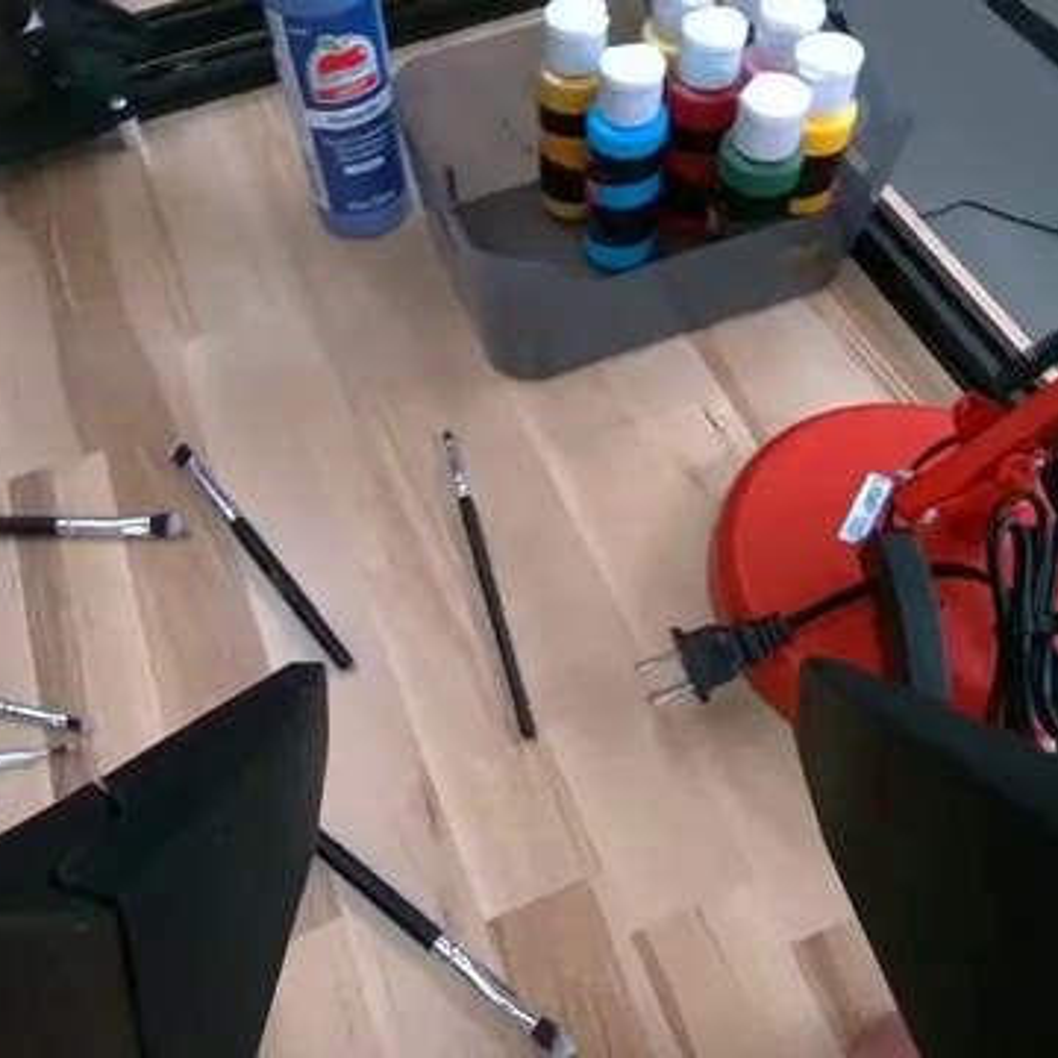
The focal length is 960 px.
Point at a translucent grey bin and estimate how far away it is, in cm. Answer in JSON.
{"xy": [565, 312], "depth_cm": 39.4}
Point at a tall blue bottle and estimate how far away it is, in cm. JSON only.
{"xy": [357, 171], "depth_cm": 44.4}
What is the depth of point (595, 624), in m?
0.372
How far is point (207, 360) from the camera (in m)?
0.449
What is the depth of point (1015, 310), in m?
1.510
